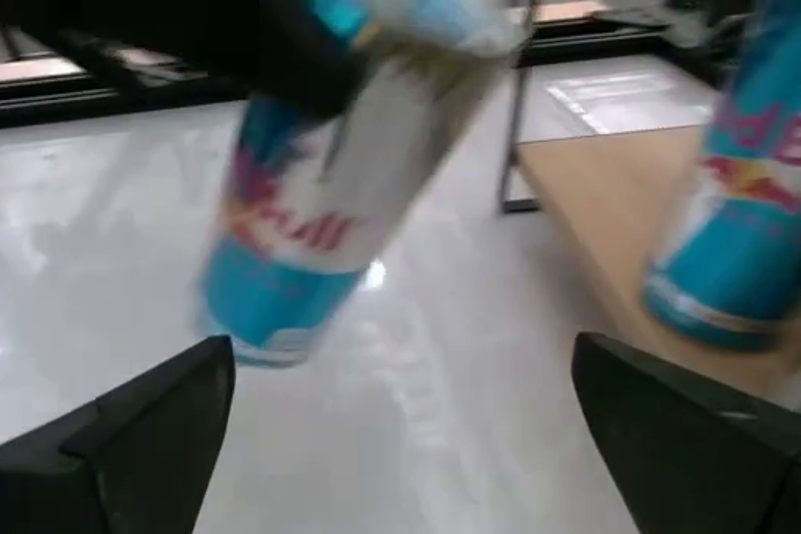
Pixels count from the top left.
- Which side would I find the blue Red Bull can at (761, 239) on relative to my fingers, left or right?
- Right for the blue Red Bull can at (761, 239).
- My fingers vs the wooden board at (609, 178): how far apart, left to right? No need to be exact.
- I'd say 122 millimeters to the right.
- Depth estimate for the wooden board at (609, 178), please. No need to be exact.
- About 261 millimeters.
